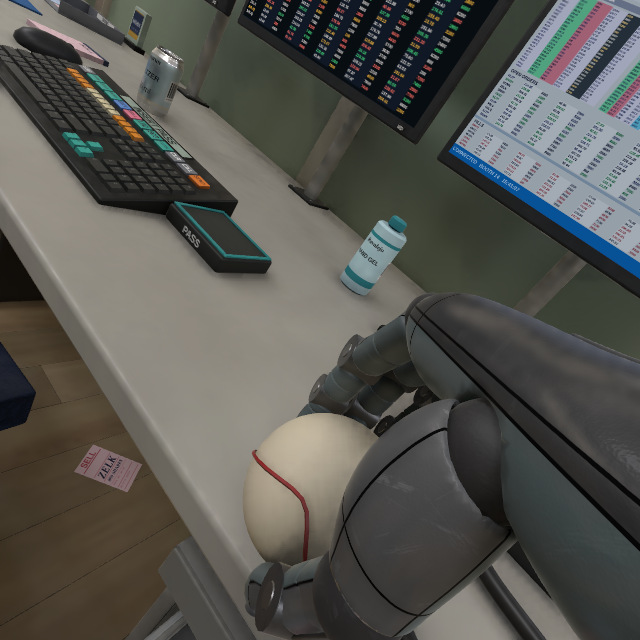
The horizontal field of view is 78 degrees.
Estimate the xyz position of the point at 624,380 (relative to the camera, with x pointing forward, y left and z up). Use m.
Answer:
(0.068, -0.052, -0.010)

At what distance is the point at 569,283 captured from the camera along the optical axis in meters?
0.835

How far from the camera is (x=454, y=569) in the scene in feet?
0.270

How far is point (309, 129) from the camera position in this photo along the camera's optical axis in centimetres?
115.0

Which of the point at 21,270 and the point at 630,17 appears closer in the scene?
the point at 630,17

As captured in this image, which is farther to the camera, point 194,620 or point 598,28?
point 598,28

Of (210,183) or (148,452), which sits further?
(210,183)

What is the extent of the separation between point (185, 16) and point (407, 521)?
1775mm

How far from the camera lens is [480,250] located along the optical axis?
36.41 inches

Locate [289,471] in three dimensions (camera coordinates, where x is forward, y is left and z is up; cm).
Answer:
(15.5, 1.2, -5.9)

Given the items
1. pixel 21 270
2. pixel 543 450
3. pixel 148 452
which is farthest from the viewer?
pixel 21 270

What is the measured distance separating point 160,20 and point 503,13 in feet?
4.497

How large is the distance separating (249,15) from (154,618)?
105.1 centimetres

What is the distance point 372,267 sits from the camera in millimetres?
643

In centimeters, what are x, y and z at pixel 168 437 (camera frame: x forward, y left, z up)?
(25.6, 9.8, -7.6)

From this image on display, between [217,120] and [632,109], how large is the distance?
1044 millimetres

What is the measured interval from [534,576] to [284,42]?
3.125 feet

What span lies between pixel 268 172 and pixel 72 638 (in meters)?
1.053

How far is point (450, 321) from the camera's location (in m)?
0.113

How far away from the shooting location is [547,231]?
0.587m

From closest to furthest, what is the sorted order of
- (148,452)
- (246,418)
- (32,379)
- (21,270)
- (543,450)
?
1. (543,450)
2. (148,452)
3. (246,418)
4. (32,379)
5. (21,270)

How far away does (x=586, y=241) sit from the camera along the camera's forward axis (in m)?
0.562

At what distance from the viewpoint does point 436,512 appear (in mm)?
80
